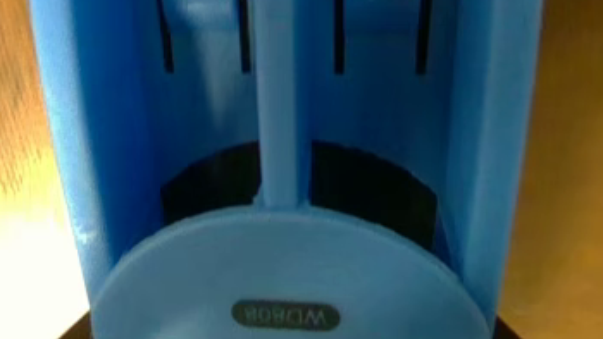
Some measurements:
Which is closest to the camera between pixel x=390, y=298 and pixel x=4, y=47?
Pixel x=390, y=298
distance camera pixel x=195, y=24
2.7 inches
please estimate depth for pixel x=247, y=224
2.5 inches
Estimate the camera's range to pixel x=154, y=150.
2.9 inches
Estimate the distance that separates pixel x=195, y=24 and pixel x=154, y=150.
0.7 inches
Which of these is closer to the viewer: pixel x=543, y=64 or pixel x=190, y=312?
Pixel x=190, y=312
